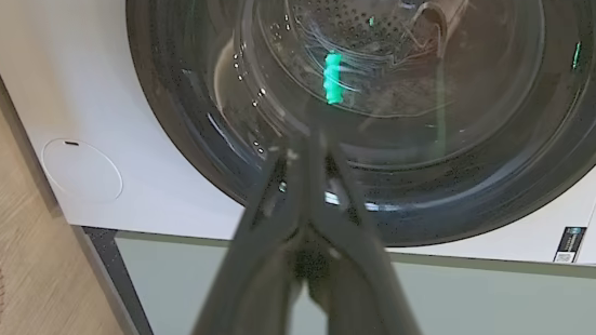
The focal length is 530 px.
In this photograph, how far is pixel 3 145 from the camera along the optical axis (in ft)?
2.26

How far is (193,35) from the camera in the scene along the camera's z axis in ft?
1.65

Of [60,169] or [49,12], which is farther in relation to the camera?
[60,169]

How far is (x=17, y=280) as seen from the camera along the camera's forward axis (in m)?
0.75

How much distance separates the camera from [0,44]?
593 millimetres

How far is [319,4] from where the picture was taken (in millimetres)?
507

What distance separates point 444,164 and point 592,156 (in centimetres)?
14.6

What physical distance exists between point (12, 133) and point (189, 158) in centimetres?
27.4

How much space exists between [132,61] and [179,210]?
25.6 cm

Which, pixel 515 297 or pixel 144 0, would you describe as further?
pixel 515 297

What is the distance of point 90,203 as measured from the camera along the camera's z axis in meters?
0.75

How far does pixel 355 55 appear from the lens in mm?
538

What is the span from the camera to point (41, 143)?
690 mm

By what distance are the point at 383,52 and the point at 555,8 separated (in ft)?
0.54

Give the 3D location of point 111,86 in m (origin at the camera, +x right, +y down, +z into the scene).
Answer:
(-0.209, -0.091, 0.597)

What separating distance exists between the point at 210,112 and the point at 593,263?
505 millimetres

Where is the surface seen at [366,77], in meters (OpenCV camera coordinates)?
(0.072, -0.095, 0.551)

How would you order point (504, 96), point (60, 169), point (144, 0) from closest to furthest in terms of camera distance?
1. point (144, 0)
2. point (504, 96)
3. point (60, 169)

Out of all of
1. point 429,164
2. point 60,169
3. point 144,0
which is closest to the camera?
point 144,0

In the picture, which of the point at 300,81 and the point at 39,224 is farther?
the point at 39,224

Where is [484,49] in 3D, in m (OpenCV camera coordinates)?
(0.182, -0.115, 0.501)

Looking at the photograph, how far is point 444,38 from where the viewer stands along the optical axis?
50.4 cm

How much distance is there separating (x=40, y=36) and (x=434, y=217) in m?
0.48
